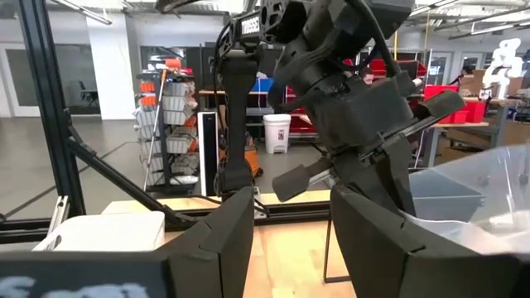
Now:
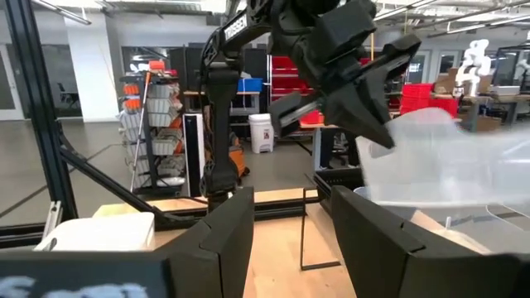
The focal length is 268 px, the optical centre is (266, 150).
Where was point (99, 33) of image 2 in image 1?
[119, 33]
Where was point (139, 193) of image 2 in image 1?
[152, 190]
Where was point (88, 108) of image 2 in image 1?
[106, 106]
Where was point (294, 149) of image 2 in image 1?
[308, 150]
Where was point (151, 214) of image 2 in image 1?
[162, 213]
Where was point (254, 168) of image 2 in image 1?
[268, 169]
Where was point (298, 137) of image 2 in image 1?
[313, 139]
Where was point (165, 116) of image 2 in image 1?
[180, 114]
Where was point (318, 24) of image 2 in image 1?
moved
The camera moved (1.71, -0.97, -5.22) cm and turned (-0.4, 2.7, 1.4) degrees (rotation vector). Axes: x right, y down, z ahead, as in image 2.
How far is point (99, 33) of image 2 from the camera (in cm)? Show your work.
Match in image 1: (119, 33)
Lens distortion: small
Corrected for the turn = (119, 33) rotated by (0.4, -2.7, -1.4) degrees = (99, 31)
Disparity in y = 31 - 33 = -2 px, too small to triangulate
Depth ≈ 457.2 cm
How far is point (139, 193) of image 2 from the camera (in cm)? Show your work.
Match in image 1: (152, 190)
Lens distortion: small
Corrected for the turn = (152, 190) rotated by (0.4, -2.7, -1.4) degrees = (138, 192)
Disparity in x = 138 - 139 = -1 px, too small to triangulate
Depth ≈ 260.9 cm
